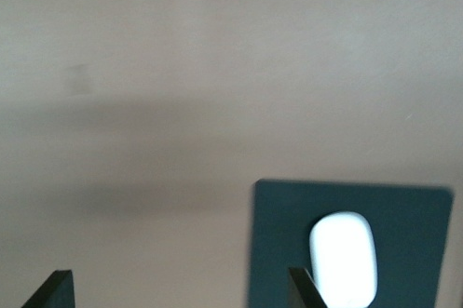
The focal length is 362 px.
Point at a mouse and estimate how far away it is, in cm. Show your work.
Pixel: (344, 260)
Edge pixels: (312, 266), (375, 258)
Size in pixels = √((375 - 312)² + (266 - 258)²) = 64 px
Real size ≈ 6.4 cm
Depth = focal length · real size / size in pixels = 362 · 6.4 / 64 = 36.2 cm
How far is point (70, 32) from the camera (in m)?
0.354
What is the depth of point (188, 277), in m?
0.399
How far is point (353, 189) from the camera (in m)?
0.373
